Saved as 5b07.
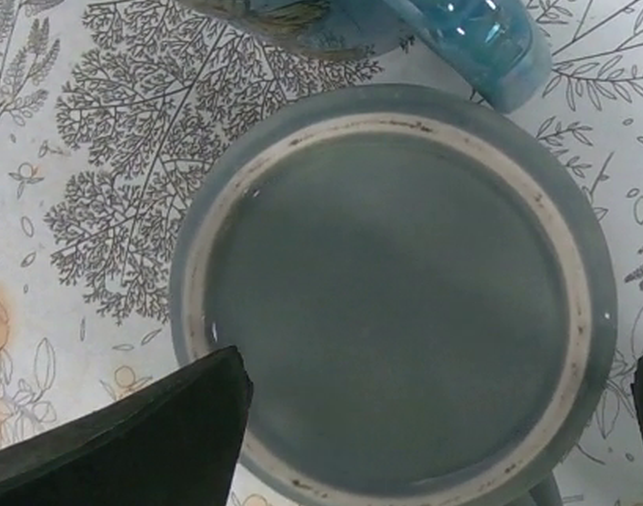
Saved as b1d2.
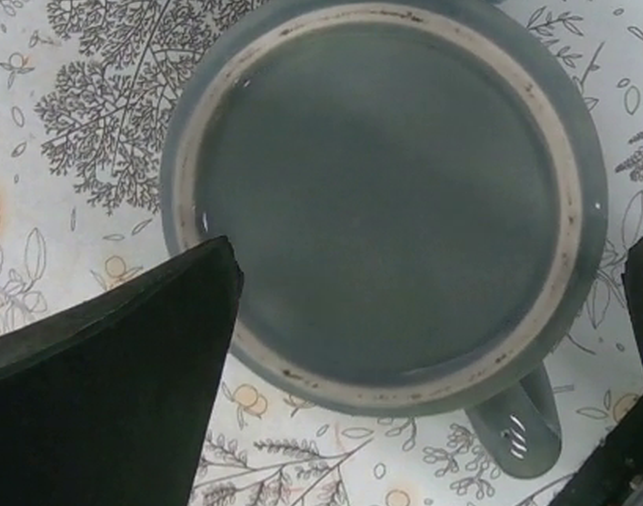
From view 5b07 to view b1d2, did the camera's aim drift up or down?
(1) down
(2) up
(1) down

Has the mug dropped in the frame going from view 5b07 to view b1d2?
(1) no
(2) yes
(1) no

